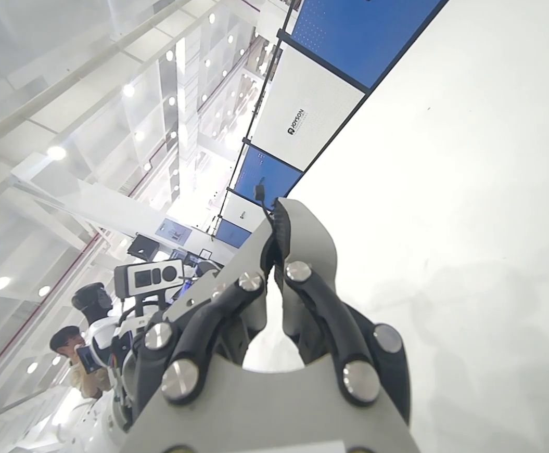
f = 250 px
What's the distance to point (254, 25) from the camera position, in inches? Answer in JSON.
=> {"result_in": 281.4}
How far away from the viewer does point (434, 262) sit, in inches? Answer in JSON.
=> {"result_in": 5.9}
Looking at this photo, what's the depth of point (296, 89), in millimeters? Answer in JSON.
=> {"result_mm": 2274}
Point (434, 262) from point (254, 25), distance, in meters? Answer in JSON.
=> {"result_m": 9.476}
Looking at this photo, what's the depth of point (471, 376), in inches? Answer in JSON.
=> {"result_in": 4.1}
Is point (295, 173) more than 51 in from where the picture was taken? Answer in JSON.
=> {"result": true}
